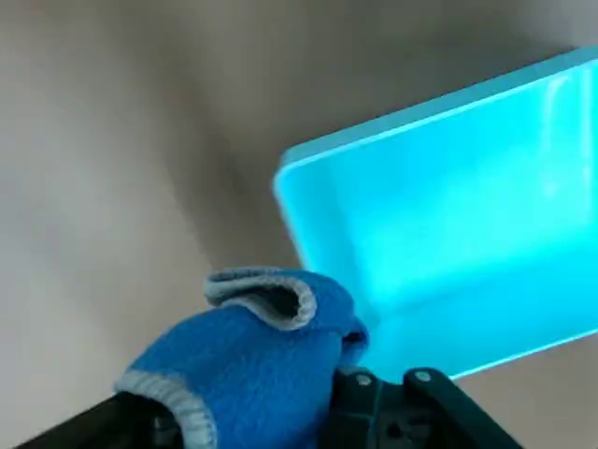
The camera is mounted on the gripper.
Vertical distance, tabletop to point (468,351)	3 inches
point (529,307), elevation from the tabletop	2 inches
